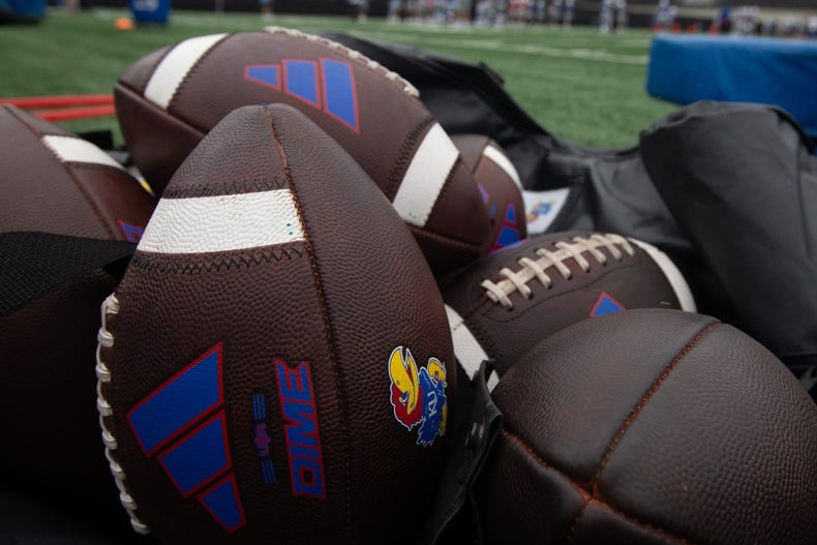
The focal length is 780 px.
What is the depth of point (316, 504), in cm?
36.4
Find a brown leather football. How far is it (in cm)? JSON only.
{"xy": [277, 371], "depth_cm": 35.8}
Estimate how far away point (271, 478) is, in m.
0.359
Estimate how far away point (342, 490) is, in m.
0.365
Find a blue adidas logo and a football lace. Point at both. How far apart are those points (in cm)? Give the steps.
Blue adidas logo: pixel (192, 436), depth ~ 35.9 cm
Football lace: pixel (109, 412), depth ~ 37.9 cm
Gap across the image ~ 4.9 cm
Depth gap = 37.9 - 35.9 = 2.0 cm
Straight-line distance = sqrt(gap across the image**2 + depth gap**2) = sqrt(4.9**2 + 2.0**2) = 5.3 cm
